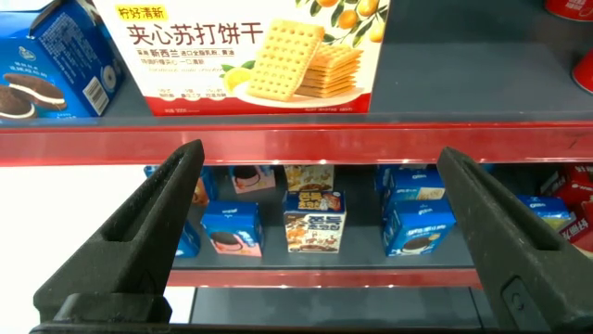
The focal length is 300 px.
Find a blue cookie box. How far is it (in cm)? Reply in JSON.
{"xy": [44, 54], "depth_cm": 23.5}
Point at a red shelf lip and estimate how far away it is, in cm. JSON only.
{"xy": [460, 276], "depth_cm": 61.6}
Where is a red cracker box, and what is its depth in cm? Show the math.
Pixel: (227, 57)
Edges: (123, 57), (378, 57)
Span in pixels = 378 - 123 = 255 px
Physical span: about 20.3 cm
Depth = focal length * physical span / span in pixels = 300 * 20.3 / 255 = 23.9 cm
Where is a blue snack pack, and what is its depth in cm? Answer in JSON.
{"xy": [421, 219], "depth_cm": 53.4}
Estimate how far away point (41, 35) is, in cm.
23.1
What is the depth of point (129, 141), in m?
0.293
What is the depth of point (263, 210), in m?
0.688
